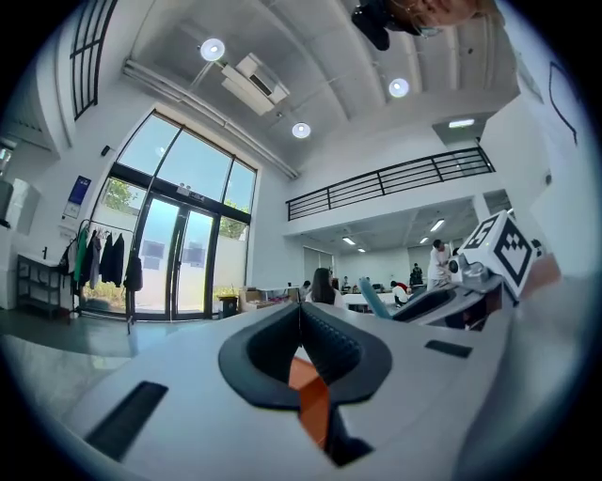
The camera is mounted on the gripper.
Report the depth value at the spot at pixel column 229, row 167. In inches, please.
approximately 136.0 inches
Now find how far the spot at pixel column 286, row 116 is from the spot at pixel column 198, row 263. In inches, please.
approximately 188.4 inches
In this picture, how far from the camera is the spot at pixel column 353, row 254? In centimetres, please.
approximately 716.0 centimetres
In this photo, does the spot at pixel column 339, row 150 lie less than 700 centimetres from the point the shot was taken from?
yes
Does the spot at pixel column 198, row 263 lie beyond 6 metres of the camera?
no
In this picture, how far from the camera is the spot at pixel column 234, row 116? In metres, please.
approximately 3.147 metres
